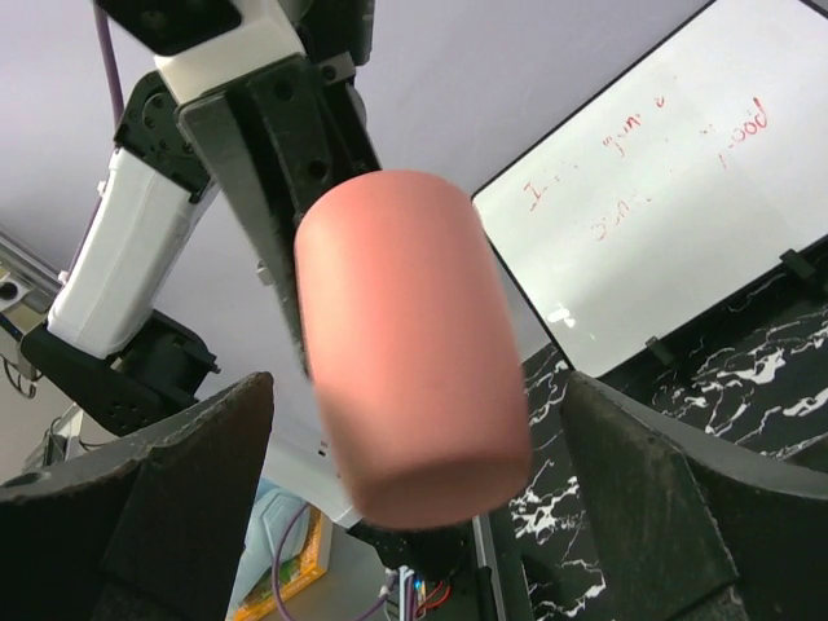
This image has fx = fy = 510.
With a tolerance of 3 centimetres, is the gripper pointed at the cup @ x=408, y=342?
yes
